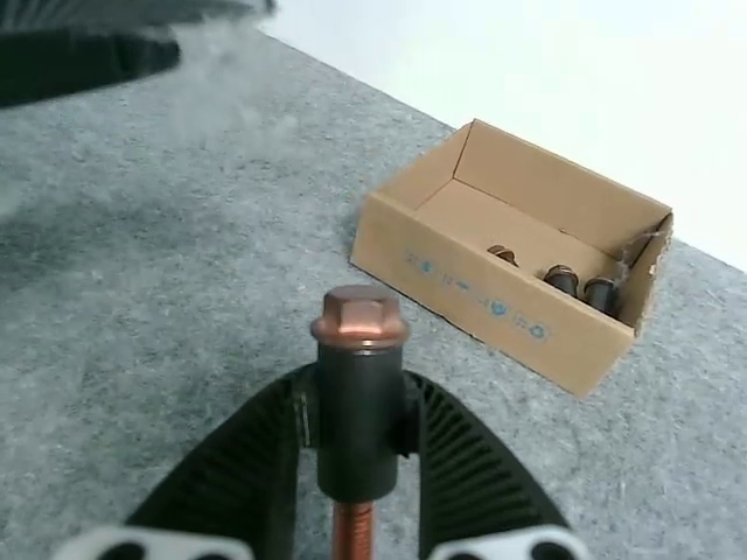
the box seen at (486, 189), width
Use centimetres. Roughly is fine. 15 centimetres
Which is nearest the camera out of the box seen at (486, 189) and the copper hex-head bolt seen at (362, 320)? The copper hex-head bolt
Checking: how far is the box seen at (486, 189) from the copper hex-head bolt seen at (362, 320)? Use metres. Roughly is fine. 0.31 metres
